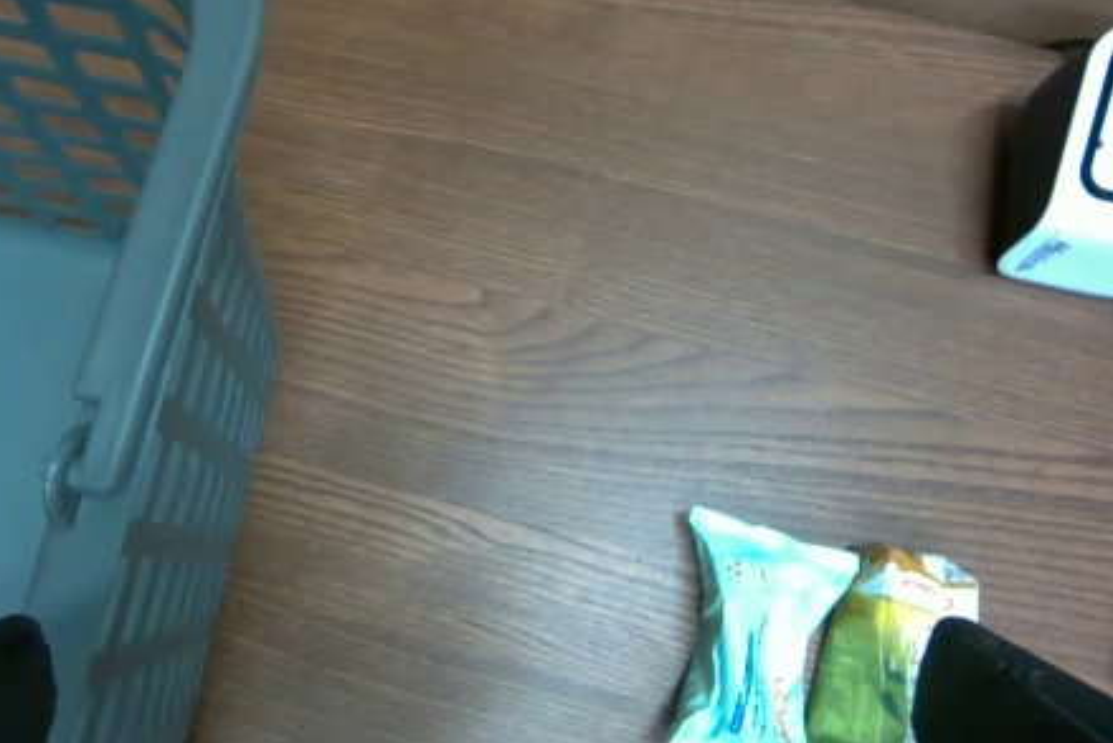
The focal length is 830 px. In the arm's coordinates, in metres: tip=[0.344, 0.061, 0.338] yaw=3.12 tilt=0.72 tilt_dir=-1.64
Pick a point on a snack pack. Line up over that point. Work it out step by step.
Snack pack: pixel (779, 576)
Going straight down, the gripper lands at: (439, 612)
Gap right in the picture ≈ 0.172 m
Gap up in the picture ≈ 0.020 m
Picture right, in the arm's axes = (cos(yaw), sin(yaw)) = (cos(3.12), sin(3.12)) = (-1.000, 0.022)
Picture up, in the arm's axes = (-sin(yaw), cos(yaw)) = (-0.022, -1.000)
Move = gap right · picture right + gap up · picture up = 0.172 · (-1.000, 0.022) + 0.020 · (-0.022, -1.000) = (-0.172, -0.016) m
Target = tip + move = (0.344, 0.061) + (-0.172, -0.016) = (0.172, 0.045) m
Length of the move = √((-0.172)² + (-0.016)²) = 0.173 m
Already lined up (within 0.02 m)? 0.173 ≥ 0.02, so no
